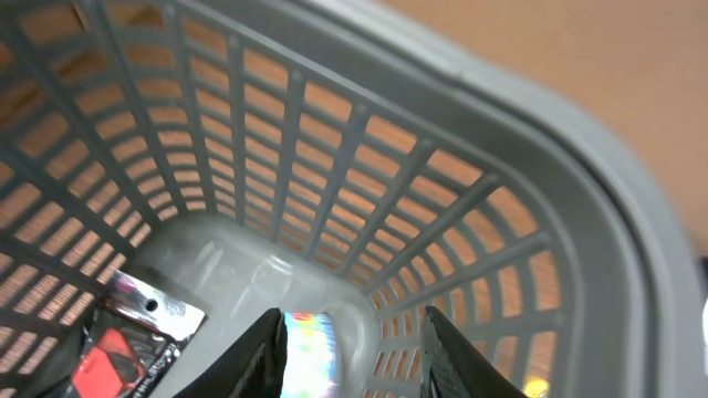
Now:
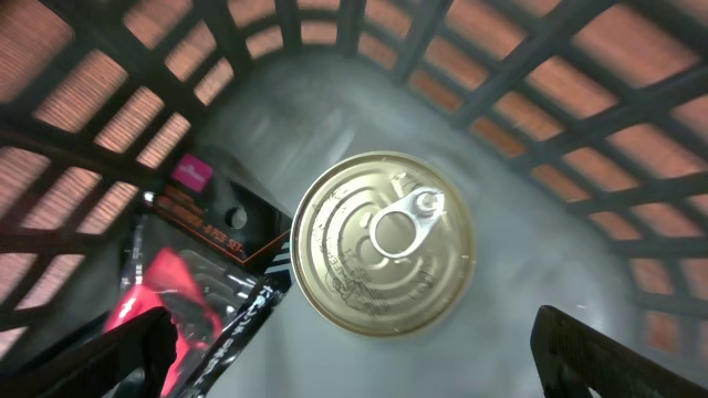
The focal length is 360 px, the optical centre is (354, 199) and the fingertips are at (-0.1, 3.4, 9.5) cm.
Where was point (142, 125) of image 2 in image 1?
[97, 260]
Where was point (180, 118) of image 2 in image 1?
[121, 256]
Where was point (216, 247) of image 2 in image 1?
[141, 323]
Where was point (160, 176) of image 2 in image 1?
[108, 287]
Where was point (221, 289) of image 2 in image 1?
[145, 348]
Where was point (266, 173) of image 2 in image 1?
[173, 277]
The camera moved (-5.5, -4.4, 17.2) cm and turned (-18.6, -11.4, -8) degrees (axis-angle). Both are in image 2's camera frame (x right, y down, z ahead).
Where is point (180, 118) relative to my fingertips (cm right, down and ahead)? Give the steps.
Same point in image 1: (121, 256)
Lens distortion: small, but the parallax is too slight for a reliable depth
Depth ≈ 15.2 cm
Right of the camera = (x − centre x) × depth ÷ focal length = (180 − 354) × 15.2 ÷ 360 = -7.3 cm
Down from the camera = (y − centre y) × depth ÷ focal length = (118 − 199) × 15.2 ÷ 360 = -3.4 cm
Offset = (right, down, depth) − fingertips = (-7.3, -3.4, 15.2) − (-0.1, 3.4, 9.5) = (-7.2, -6.8, 5.7) cm
Is that point where the fingertips would close? no
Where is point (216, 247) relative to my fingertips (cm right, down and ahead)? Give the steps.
Same point in image 1: (141, 323)
Lens distortion: small
With the camera's turn undone = (141, 323) rotated by (18.6, 11.4, 8) degrees = (230, 174)
Disparity in y = 174 − 247 = -73 px
Pixels from centre = 174 − 199 = -25 px
Depth = (focal length × move down − pixels from centre × move ahead) ÷ disparity = (360 × (-4.4) − (-25) × 17.2) ÷ (-73) = (-1584 − (-430)) ÷ (-73) = -1154 ÷ (-73) = 15.8 cm
Right of the camera = (x − centre x) × depth ÷ focal length = (216 − 354) × 15.8 ÷ 360 = -6.1 cm
Down from the camera = (y − centre y) × depth ÷ focal length = (247 − 199) × 15.8 ÷ 360 = 2.1 cm
Offset = (right, down, depth) − fingertips = (-6.1, 2.1, 15.8) − (-0.1, 3.4, 9.5) = (-6.0, -1.3, 6.3) cm
Is that point where the fingertips would close? no
